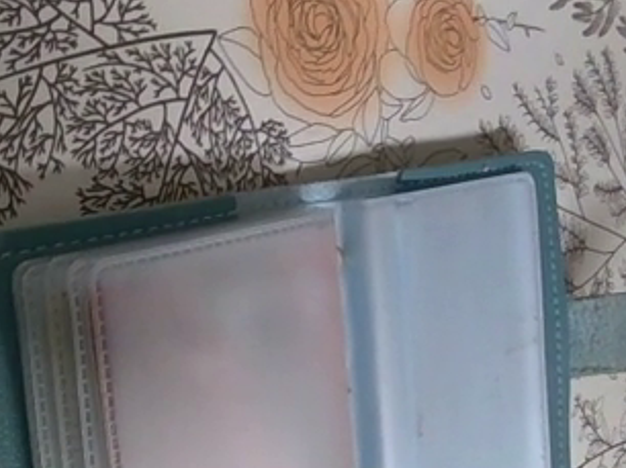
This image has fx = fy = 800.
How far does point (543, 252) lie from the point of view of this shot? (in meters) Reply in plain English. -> It's roughly 0.205 m from the lens.
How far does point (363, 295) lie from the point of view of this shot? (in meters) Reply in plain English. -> It's roughly 0.164 m from the lens.
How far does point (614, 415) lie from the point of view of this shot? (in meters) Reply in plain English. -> It's roughly 0.262 m from the lens.
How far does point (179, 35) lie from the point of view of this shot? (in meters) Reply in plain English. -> It's roughly 0.141 m from the lens.
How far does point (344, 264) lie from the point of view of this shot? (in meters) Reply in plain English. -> It's roughly 0.160 m from the lens.
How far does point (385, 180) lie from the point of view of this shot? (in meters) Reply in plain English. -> It's roughly 0.171 m from the lens.
